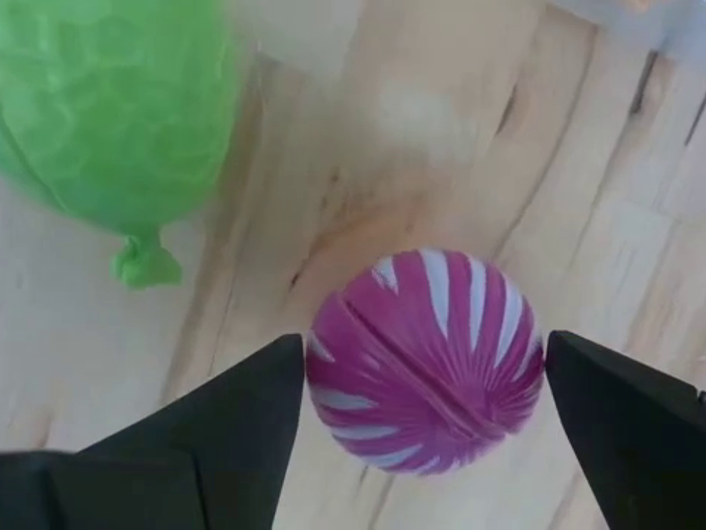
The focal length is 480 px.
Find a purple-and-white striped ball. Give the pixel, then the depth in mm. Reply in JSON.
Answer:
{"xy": [422, 361], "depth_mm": 95}

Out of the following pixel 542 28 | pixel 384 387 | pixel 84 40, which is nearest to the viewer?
pixel 84 40

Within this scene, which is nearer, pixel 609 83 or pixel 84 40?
pixel 84 40

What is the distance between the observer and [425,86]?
0.403 feet

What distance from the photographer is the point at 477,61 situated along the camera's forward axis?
12.3 centimetres

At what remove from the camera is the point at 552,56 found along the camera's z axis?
12.5cm

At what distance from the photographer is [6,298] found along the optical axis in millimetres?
121

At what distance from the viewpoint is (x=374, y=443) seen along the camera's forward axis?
100 mm

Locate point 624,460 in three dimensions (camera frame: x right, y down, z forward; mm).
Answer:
(44, 32, 75)

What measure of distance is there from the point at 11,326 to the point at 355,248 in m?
0.088

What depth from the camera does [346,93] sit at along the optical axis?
121 millimetres

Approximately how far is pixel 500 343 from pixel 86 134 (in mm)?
84

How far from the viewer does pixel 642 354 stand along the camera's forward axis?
0.149 metres

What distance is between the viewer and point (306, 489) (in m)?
0.143

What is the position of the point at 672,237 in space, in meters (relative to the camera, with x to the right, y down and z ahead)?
(0.099, -0.008, 0.141)

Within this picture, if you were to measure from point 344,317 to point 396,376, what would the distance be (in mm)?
16

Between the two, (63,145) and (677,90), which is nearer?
(63,145)
